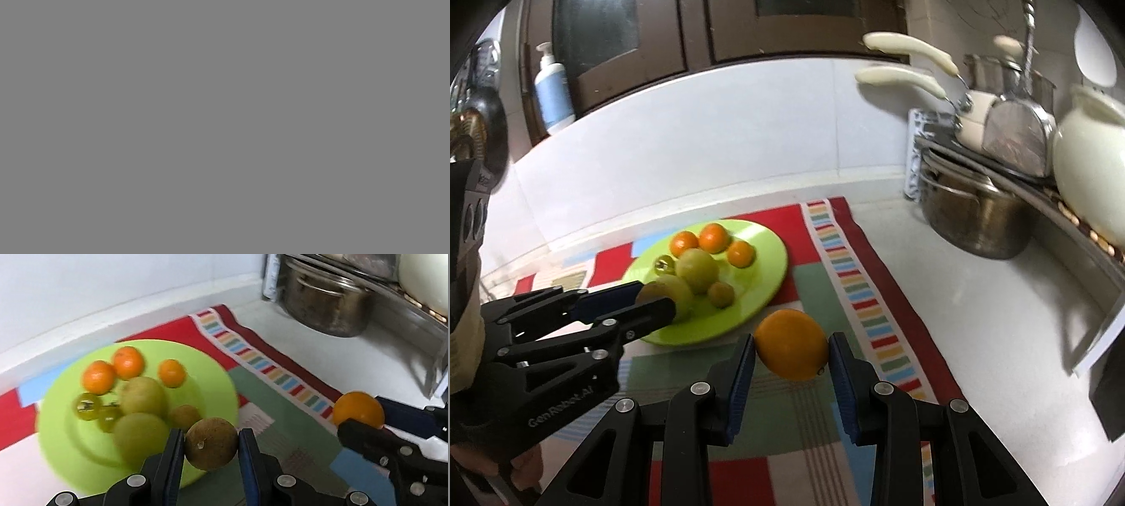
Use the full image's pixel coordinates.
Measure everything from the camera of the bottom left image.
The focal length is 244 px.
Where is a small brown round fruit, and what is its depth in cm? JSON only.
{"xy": [211, 448], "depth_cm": 11.4}
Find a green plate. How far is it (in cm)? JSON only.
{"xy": [63, 433], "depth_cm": 21.2}
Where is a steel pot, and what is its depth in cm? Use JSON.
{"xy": [325, 302], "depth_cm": 37.6}
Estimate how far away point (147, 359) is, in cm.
30.8
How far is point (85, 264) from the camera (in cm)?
25.9
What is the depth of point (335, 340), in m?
0.399
